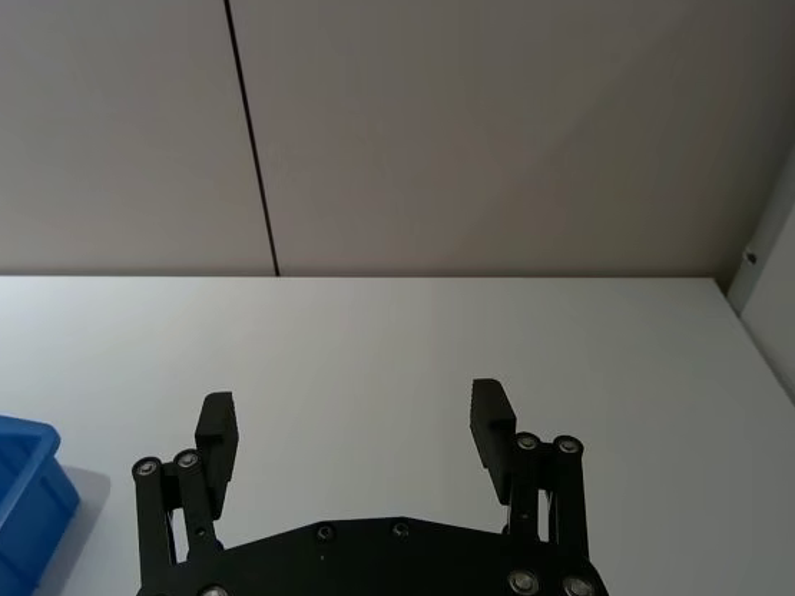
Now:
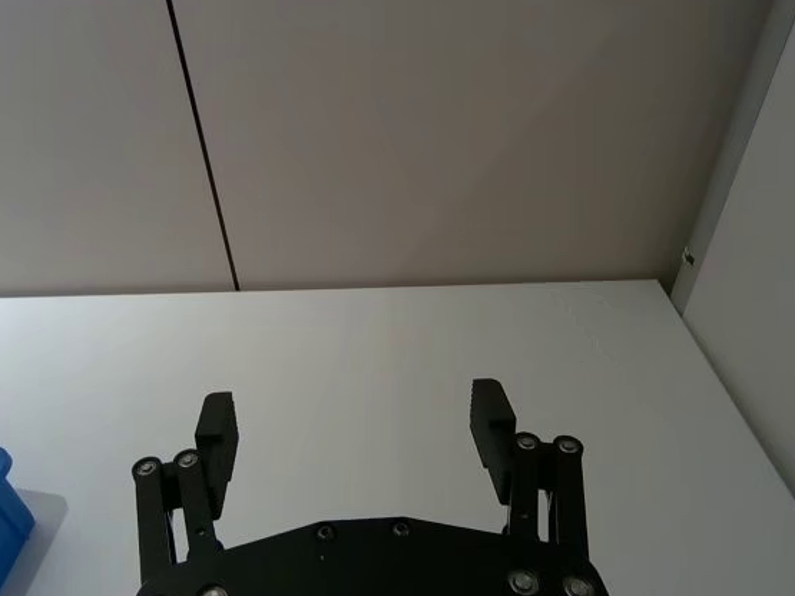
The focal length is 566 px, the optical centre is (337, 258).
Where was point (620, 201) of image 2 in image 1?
[678, 195]
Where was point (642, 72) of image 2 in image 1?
[711, 60]
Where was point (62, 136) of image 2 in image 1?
[109, 119]
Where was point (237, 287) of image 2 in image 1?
[277, 272]
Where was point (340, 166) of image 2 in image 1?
[386, 154]
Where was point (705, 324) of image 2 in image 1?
[766, 326]
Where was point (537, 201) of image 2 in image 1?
[590, 193]
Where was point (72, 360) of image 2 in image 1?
[115, 341]
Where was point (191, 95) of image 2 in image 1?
[238, 79]
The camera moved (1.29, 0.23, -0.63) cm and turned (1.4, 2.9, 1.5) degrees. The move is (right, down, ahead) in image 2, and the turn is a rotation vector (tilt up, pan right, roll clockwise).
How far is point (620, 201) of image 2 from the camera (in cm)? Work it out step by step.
Same point in image 1: (678, 195)
Lens distortion: small
Corrected for the turn = (678, 195) rotated by (-1.4, -2.9, -1.5) degrees = (638, 202)
Shift in x = 638 - 620 = 18 px
Pixels from centre = 638 - 337 = 301 px
Depth = (focal length * move right - pixels from centre * move ahead) / shift = (566 * 1.29 - 301 * (-0.63)) / 18 = (730.14 - (-189.63)) / 18 = 919.77 / 18 = 51.1 cm
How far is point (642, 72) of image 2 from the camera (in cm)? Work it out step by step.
Same point in image 1: (711, 60)
Lens distortion: small
Corrected for the turn = (711, 60) rotated by (-1.4, -2.9, -1.5) degrees = (663, 72)
Shift in x = 663 - 642 = 21 px
Pixels from centre = 663 - 337 = 326 px
Depth = (focal length * move right - pixels from centre * move ahead) / shift = (566 * 1.29 - 326 * (-0.63)) / 21 = (730.14 - (-205.38)) / 21 = 935.52 / 21 = 44.5 cm
